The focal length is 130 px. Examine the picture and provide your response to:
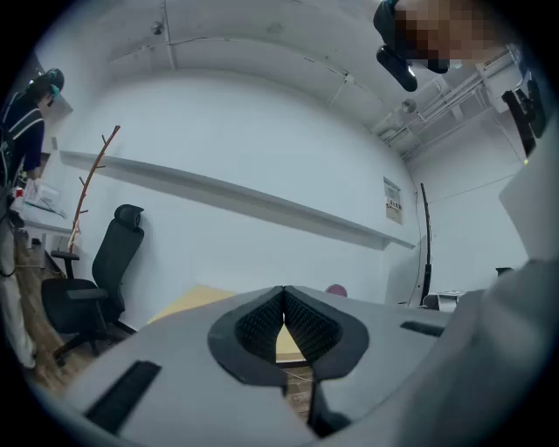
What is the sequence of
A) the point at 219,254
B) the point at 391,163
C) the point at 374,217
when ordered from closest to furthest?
the point at 219,254, the point at 374,217, the point at 391,163

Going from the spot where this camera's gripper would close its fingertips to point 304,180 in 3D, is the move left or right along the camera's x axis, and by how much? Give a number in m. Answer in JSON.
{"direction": "right", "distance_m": 0.184}

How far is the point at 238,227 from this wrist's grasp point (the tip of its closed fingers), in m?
0.923

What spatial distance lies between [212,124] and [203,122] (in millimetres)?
90

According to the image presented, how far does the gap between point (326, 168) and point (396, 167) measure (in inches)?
55.12

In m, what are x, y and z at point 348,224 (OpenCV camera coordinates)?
(0.652, 0.017, 1.173)

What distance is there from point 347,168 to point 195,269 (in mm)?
1558

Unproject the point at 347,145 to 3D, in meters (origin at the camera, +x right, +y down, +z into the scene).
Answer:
(0.723, -0.834, 1.202)

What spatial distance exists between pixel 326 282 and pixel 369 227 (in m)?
0.660

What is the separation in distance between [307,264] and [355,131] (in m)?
1.667

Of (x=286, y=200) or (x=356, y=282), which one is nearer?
(x=286, y=200)

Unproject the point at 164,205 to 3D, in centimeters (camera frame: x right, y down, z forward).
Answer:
(-90.3, -13.8, 84.0)

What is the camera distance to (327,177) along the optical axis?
1.052 metres

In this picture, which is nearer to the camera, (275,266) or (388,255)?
(275,266)

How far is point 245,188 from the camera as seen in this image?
88.1 centimetres

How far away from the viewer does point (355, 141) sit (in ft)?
4.123

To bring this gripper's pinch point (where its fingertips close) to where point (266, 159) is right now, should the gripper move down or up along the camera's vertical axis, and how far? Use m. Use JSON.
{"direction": "up", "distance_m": 0.534}

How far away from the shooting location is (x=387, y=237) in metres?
1.246

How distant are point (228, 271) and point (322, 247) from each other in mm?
805

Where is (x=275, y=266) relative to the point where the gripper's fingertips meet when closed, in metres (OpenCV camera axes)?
(-0.039, 0.287, 0.885)

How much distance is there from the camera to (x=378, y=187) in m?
1.239

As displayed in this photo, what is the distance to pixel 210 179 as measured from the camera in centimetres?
83.2

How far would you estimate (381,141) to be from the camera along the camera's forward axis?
145.4cm

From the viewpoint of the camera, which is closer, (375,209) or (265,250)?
(265,250)

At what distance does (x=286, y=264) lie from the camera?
102.1 cm

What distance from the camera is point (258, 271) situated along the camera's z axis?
0.955 meters

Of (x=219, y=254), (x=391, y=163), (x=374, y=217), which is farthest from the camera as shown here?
(x=391, y=163)
